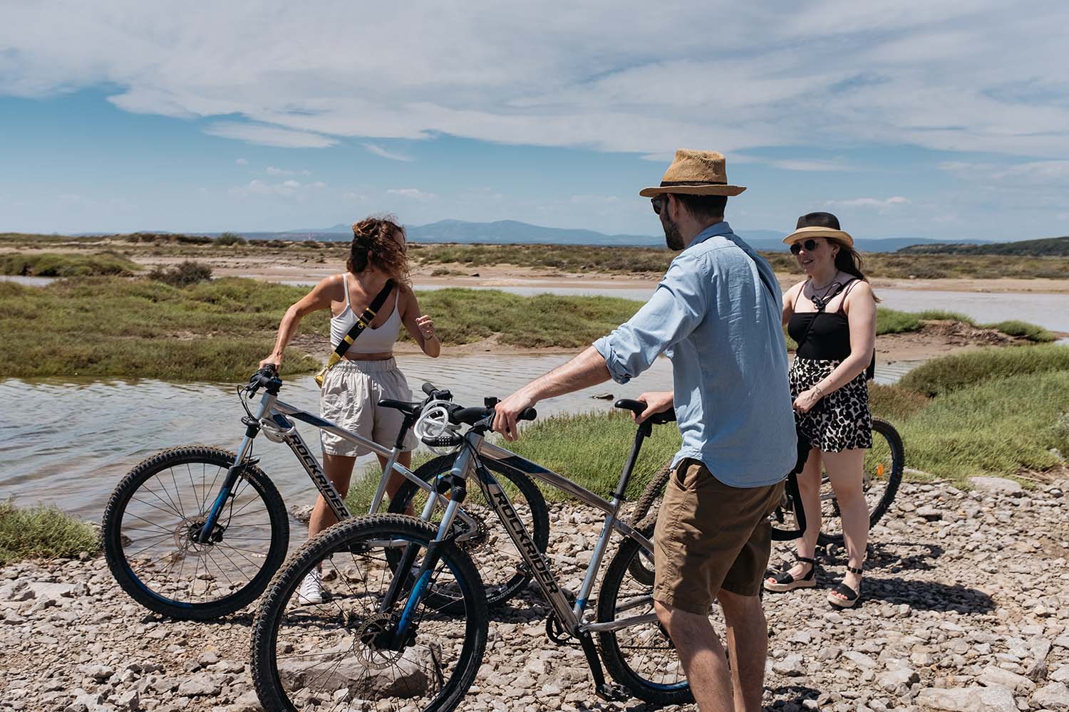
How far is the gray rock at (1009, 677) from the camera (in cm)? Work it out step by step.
Edges: (981, 673), (1034, 688)
True size ≈ 26.8 cm
Apparent size = √((1034 − 981)² + (688 − 673)²) = 55 px
Focal length ≈ 850 px
Distance from the camera = focal length × true size / apparent size = 850 × 26.8 / 55 = 414.2 cm
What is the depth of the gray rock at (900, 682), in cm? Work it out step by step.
Edges: (877, 684), (919, 679)
True size ≈ 20.8 cm
Apparent size = √((919 − 877)² + (684 − 679)²) = 42 px
Distance from the camera = focal length × true size / apparent size = 850 × 20.8 / 42 = 421.0 cm
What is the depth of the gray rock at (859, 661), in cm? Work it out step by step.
Edges: (849, 651), (873, 669)
True size ≈ 15.8 cm
Apparent size = √((873 − 849)² + (669 − 651)²) = 30 px
Distance from the camera = focal length × true size / apparent size = 850 × 15.8 / 30 = 447.7 cm
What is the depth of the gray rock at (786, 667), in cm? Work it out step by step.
Edges: (771, 668), (805, 668)
True size ≈ 17.2 cm
Apparent size = 805 − 771 = 34 px
Distance from the camera = focal length × true size / apparent size = 850 × 17.2 / 34 = 430.0 cm
